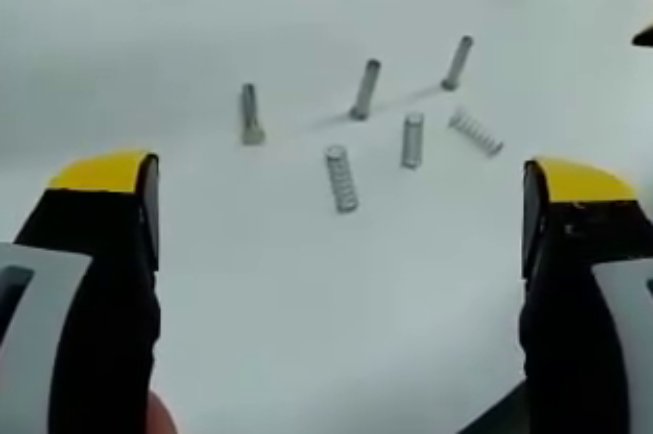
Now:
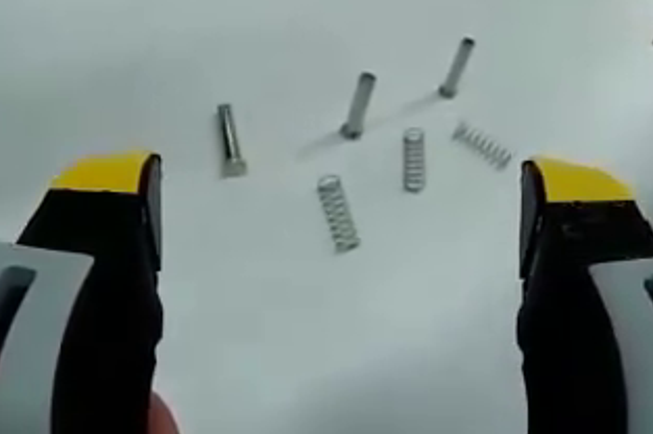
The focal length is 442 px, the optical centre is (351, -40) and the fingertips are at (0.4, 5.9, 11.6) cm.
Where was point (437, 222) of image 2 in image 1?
[432, 197]
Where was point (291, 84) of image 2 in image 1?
[307, 70]
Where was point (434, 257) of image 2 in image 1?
[425, 225]
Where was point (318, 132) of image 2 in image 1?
[328, 111]
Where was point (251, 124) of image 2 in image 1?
[270, 101]
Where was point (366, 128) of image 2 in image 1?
[372, 111]
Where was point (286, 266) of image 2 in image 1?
[293, 221]
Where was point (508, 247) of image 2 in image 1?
[509, 241]
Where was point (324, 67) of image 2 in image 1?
[337, 58]
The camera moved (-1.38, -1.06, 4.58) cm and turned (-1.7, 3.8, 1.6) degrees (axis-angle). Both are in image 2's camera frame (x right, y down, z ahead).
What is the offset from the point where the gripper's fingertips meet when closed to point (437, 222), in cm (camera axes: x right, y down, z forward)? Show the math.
In image 1: (432, 197)
Lens distortion: too large to triangulate
Depth: about 25.5 cm
Right of the camera: about 5.7 cm
Down from the camera: about 17.5 cm
Offset = (right, down, depth) - fingertips = (5.7, 17.5, 25.5) - (0.4, 5.9, 11.6) = (5.3, 11.6, 13.9) cm
Between the fingers? no
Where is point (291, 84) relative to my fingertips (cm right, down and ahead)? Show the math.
In image 1: (307, 70)
Lens distortion: too large to triangulate
Depth: about 35.4 cm
Right of the camera: about -5.0 cm
Down from the camera: about 10.3 cm
Offset = (right, down, depth) - fingertips = (-5.0, 10.3, 35.4) - (0.4, 5.9, 11.6) = (-5.4, 4.4, 23.8) cm
Between the fingers? no
